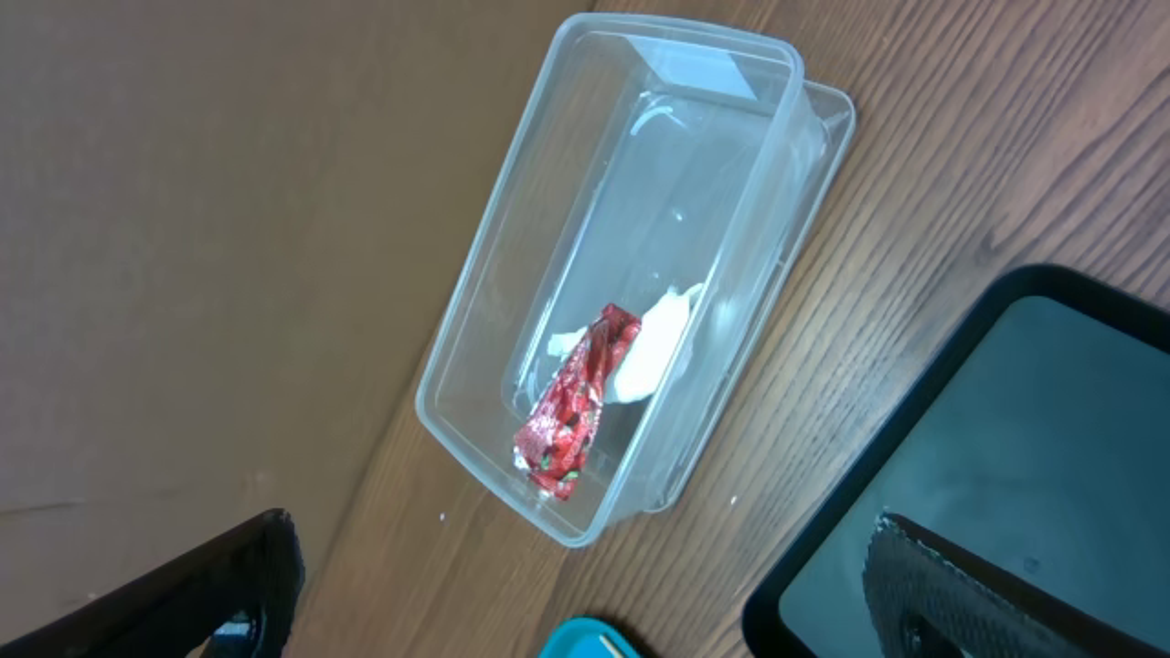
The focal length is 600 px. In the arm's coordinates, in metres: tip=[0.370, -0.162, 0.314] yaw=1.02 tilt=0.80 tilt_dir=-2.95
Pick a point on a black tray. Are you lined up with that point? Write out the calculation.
Black tray: at (1050, 282)
Spot straight below the gripper: (883, 442)
Offset right in the picture: about 0.085 m
Offset up in the picture: about 0.087 m
Picture right, in the arm's axes = (cos(yaw), sin(yaw)) = (cos(1.02), sin(1.02)) = (0.523, 0.852)
Picture up, in the arm's axes = (-sin(yaw), cos(yaw)) = (-0.852, 0.523)
Move = offset right * picture right + offset up * picture up = 0.085 * (0.523, 0.852) + 0.087 * (-0.852, 0.523) = (-0.030, 0.118) m
New position = tip + move = (0.370, -0.162) + (-0.030, 0.118) = (0.340, -0.044) m
Length of the move = sqrt((-0.030)^2 + 0.118^2) = 0.122 m
Lined up (within 0.02 m)? 0.122 >= 0.02, so no
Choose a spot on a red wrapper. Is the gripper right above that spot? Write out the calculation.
Red wrapper: at (554, 437)
Spot straight below the gripper: (883, 442)
Offset right in the picture: about -0.196 m
Offset up in the picture: about -0.002 m
Picture right, in the arm's axes = (cos(yaw), sin(yaw)) = (cos(1.02), sin(1.02)) = (0.523, 0.852)
Picture up, in the arm's axes = (-sin(yaw), cos(yaw)) = (-0.852, 0.523)
Move = offset right * picture right + offset up * picture up = -0.196 * (0.523, 0.852) + (-0.002) * (-0.852, 0.523) = (-0.101, -0.168) m
New position = tip + move = (0.370, -0.162) + (-0.101, -0.168) = (0.269, -0.330) m
Length of the move = sqrt((-0.101)^2 + (-0.168)^2) = 0.196 m
Lined up (within 0.02 m)? 0.196 >= 0.02, so no
